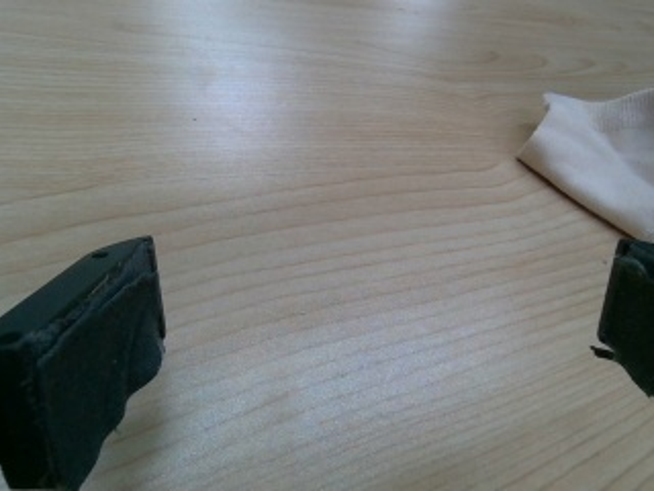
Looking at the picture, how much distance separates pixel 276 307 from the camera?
127 mm

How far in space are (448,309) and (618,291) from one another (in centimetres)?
6.6

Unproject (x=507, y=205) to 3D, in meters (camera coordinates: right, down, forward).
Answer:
(0.075, -0.017, 0.183)

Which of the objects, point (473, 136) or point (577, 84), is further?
point (577, 84)

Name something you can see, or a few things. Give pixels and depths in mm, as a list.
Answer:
- folded sock [638,162]: 209 mm

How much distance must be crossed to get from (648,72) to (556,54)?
90 mm

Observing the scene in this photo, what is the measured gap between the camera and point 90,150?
5.65 inches

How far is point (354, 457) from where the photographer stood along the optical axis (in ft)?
0.352

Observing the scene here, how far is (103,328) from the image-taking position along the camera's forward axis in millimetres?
68

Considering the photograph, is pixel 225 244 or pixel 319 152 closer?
pixel 225 244

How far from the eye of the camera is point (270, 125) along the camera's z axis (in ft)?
0.573

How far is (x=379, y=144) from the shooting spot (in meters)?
0.186

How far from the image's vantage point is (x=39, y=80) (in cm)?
15.7

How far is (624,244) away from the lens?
3.09 inches

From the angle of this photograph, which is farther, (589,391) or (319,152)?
(319,152)

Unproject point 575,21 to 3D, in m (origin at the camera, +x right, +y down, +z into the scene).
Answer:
(0.203, -0.183, 0.356)

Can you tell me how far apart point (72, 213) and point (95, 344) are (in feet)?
0.251

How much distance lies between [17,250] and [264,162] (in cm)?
8.0
